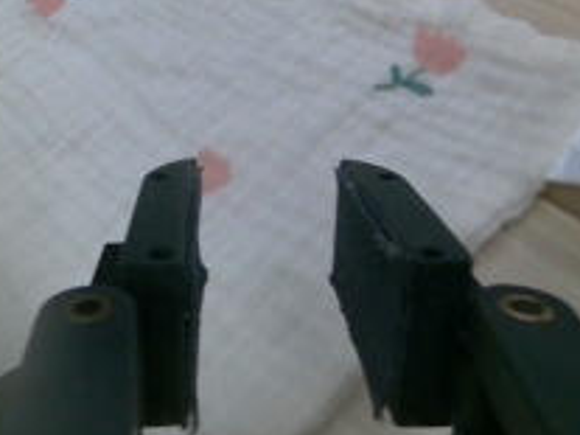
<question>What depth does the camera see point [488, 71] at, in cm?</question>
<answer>About 18.1 centimetres.</answer>
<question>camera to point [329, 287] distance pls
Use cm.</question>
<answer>Depth: 15.2 centimetres.</answer>
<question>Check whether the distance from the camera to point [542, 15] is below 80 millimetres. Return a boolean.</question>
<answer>False</answer>
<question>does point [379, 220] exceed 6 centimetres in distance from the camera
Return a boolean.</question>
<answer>True</answer>
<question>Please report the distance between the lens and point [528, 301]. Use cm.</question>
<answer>7.1 centimetres, roughly.</answer>
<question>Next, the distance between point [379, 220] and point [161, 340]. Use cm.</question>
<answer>I get 3.1 centimetres.</answer>
